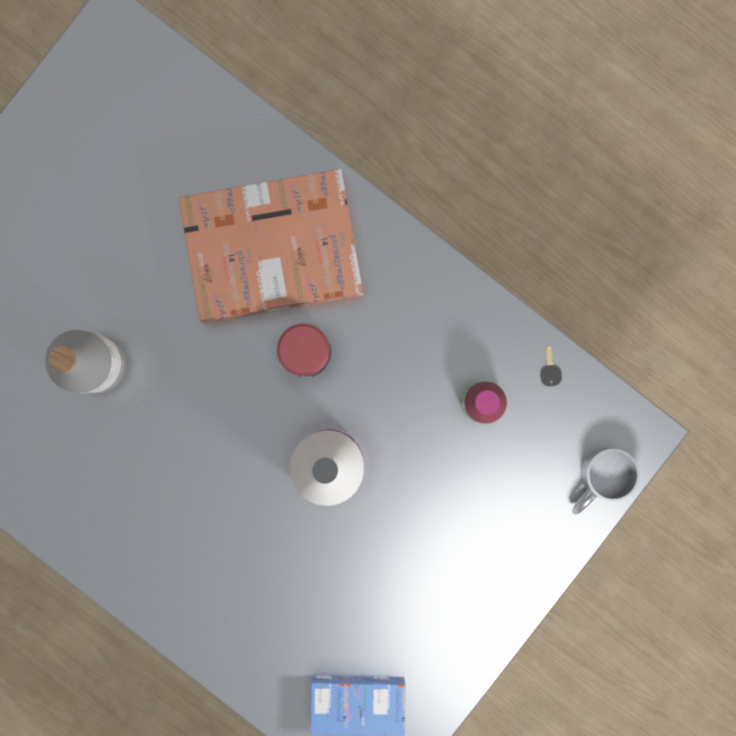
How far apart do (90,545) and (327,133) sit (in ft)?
3.24

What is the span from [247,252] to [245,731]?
1069mm

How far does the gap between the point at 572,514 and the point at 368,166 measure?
953 mm

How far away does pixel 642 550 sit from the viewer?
3.27 metres

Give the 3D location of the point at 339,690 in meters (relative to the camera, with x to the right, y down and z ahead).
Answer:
(-0.036, 0.408, 2.490)

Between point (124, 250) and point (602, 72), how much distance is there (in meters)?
1.06

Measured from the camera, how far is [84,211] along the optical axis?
257.4 centimetres

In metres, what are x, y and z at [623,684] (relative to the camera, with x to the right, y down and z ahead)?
(0.423, 0.525, 3.262)

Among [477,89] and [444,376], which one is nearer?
[444,376]

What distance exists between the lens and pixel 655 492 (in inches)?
128.63

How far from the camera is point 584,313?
3.27 meters

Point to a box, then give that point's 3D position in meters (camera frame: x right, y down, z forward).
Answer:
(358,705), at (-0.013, 0.427, 2.490)

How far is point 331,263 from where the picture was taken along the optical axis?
8.201 ft

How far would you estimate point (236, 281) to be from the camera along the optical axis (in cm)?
249.9

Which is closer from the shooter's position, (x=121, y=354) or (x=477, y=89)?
(x=121, y=354)

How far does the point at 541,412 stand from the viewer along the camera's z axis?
257.0cm

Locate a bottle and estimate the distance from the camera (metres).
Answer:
(484, 402), 2.442 metres

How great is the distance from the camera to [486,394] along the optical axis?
2443 mm
